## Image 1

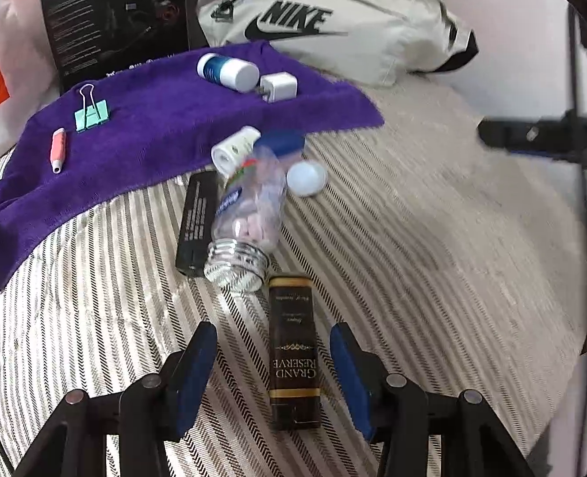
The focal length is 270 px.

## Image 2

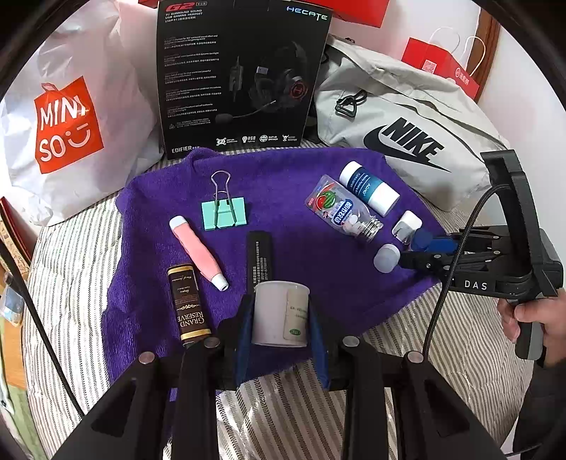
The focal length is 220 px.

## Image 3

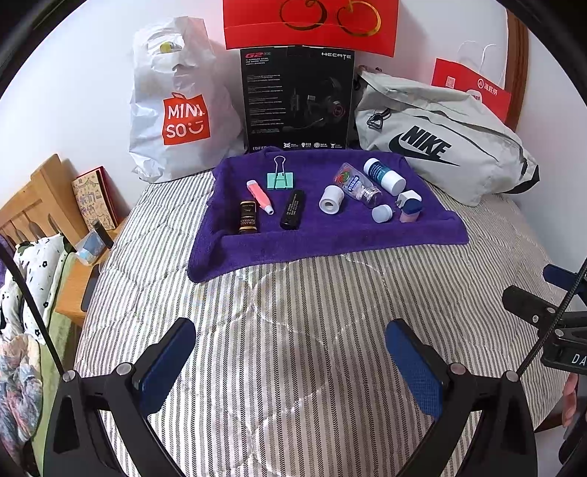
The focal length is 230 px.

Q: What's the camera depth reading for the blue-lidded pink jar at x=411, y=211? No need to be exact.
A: The blue-lidded pink jar at x=411, y=211 sits about 28 cm away.
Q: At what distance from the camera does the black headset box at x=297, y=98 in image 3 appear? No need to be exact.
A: 38 cm, roughly.
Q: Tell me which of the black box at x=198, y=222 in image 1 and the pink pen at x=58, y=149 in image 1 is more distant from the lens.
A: The pink pen is farther.
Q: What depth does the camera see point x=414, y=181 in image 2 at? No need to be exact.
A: It's about 29 cm away.
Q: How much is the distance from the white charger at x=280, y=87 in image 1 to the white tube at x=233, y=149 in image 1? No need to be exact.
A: I get 12 cm.
